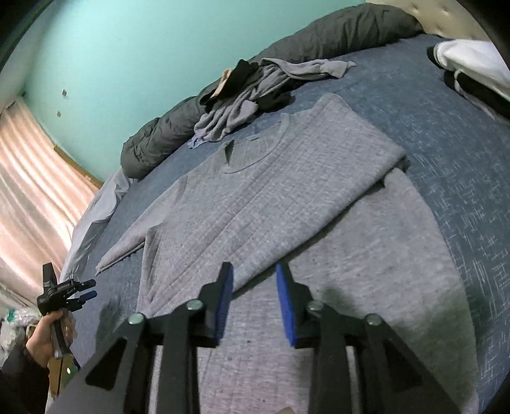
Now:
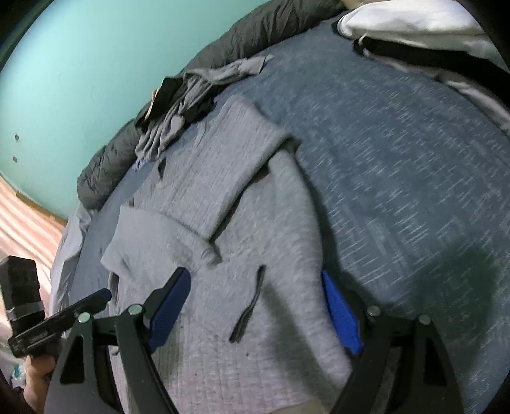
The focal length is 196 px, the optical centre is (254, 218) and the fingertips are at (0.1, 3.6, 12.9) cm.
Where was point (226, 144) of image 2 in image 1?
[324, 142]
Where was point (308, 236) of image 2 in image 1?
[450, 267]
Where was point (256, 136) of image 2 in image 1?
[369, 144]
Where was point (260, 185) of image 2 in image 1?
[377, 198]
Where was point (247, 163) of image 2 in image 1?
[362, 170]
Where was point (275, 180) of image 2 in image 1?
[396, 198]
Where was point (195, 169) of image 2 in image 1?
[283, 160]
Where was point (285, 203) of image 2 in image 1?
[418, 226]
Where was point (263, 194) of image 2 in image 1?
[383, 209]
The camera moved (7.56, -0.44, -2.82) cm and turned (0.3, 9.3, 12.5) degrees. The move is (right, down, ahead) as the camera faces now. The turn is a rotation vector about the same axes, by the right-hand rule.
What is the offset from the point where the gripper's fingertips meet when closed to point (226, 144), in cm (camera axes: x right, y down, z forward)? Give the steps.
Match in image 1: (324, 142)
Lens distortion: too large to triangulate
Estimated depth ≈ 28.3 cm
Right of the camera ≈ -4.3 cm
Down from the camera ≈ -11.4 cm
From the fingertips = (right, down, depth) − fingertips = (-4.3, -11.4, 28.3) − (0.1, 3.6, 12.9) = (-4.4, -15.0, 15.4) cm
Between the fingers? no
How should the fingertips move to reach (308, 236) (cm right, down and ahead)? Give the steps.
Match in image 1: (450, 267)
Lens distortion: too large to triangulate
Estimated depth ≈ 12.4 cm
Right of the camera = (x − centre x) × depth ÷ focal length = (308 − 254) × 12.4 ÷ 196 = 3.4 cm
Down from the camera = (y − centre y) × depth ÷ focal length = (236 − 218) × 12.4 ÷ 196 = 1.1 cm
From the fingertips = (right, down, depth) − fingertips = (3.4, 1.1, 12.4) − (0.1, 3.6, 12.9) = (3.3, -2.5, -0.5) cm
Between the fingers? no
